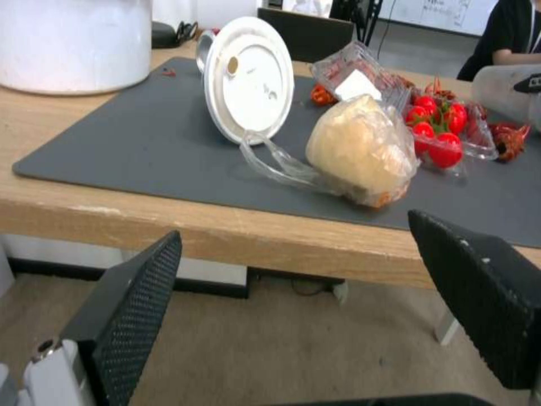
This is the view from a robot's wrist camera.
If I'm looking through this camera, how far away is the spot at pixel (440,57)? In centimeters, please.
Roughly 259cm from the viewpoint.
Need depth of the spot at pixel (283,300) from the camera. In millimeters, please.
The depth is 1124mm.
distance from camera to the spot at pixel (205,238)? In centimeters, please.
Roughly 19cm.
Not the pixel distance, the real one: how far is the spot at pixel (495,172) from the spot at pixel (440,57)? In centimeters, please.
Roughly 284cm in a straight line.
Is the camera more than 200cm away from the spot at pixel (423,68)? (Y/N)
Y
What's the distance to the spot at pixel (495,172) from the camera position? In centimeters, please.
Close to 32cm.
